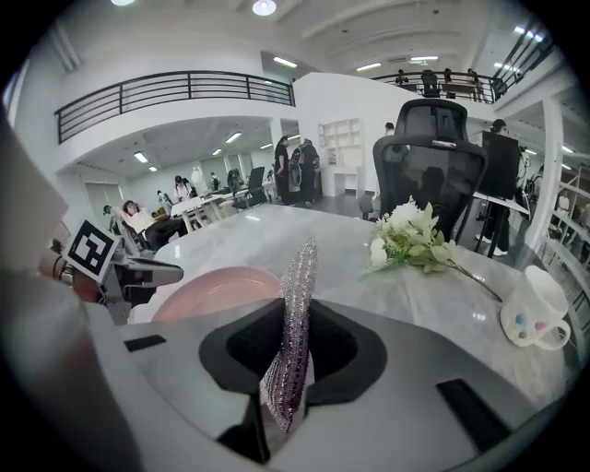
Input: closer one? the point at (347,113) / the plate at (217,289)
Output: plate at (217,289)
Input: closer one? the scrubber at (296,323) / the point at (252,152)
Output: scrubber at (296,323)
Input: closer one? the point at (213,304) / the point at (194,235)
Output: point at (213,304)
Input: closer one? the point at (199,217) / the point at (186,288)
Output: point at (186,288)
Input: i need the depth for the point at (328,155)
Use cm.
Output: 350.3
Input: how far is the point at (252,152) from the plate at (217,289) in real life
Use cm.
Output: 494.6
